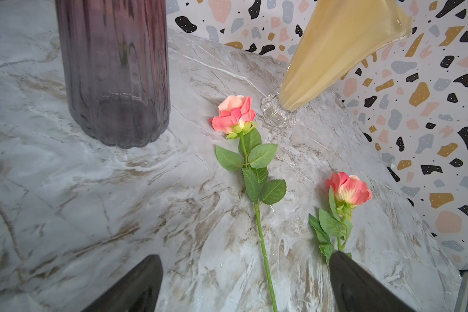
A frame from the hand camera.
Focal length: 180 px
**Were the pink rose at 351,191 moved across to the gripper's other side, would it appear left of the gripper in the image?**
Yes.

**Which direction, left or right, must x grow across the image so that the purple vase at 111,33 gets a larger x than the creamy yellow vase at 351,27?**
Left.

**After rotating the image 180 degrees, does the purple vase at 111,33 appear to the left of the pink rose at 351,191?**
No.

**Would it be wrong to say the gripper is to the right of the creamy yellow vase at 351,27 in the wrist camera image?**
Yes.

